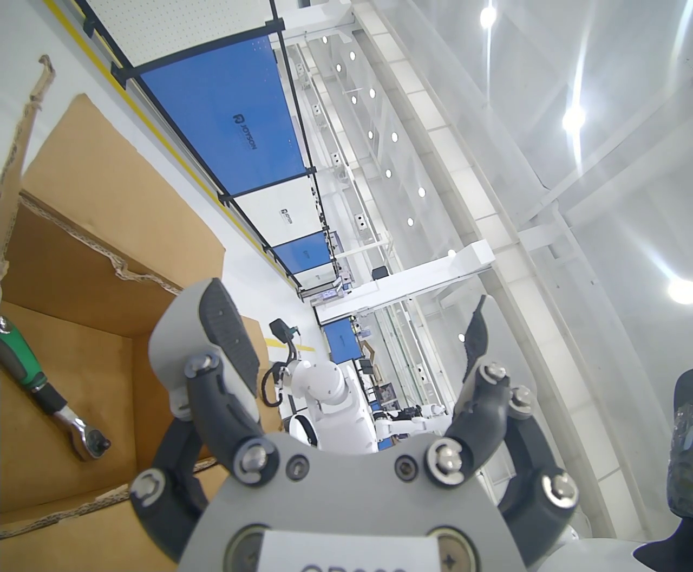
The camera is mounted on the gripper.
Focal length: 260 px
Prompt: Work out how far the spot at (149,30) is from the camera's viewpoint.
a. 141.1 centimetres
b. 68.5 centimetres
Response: a

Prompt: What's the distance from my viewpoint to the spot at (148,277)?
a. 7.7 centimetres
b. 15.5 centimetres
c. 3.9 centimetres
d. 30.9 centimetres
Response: d

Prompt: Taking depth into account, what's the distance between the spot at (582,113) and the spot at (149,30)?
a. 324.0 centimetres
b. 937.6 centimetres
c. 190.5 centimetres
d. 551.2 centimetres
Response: d

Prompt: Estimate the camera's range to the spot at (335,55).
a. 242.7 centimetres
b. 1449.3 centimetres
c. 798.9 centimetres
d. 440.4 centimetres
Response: c

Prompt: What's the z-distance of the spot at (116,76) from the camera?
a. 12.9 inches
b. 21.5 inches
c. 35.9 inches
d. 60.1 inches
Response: d

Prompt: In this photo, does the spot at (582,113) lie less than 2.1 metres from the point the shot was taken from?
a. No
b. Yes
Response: a

